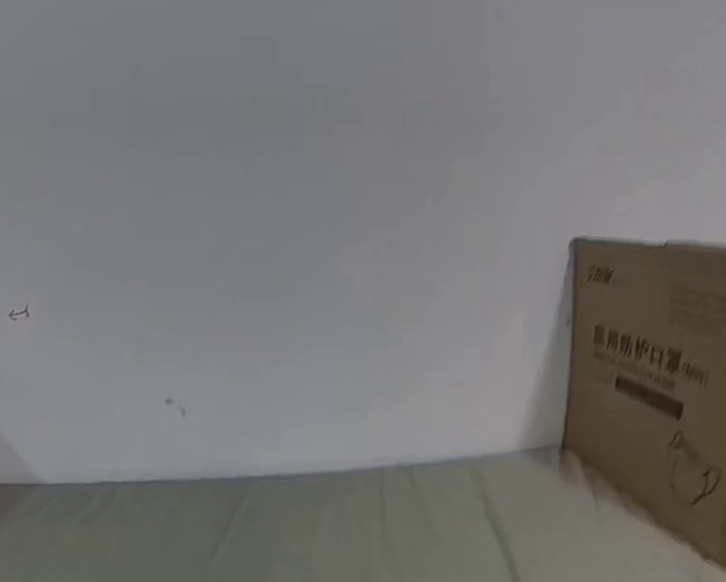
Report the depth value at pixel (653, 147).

1.26 metres

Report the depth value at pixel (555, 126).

1.20 metres

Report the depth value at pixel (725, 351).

0.78 metres

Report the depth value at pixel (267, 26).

1.05 metres

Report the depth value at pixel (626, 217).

1.27 metres

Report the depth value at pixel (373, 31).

1.10 metres

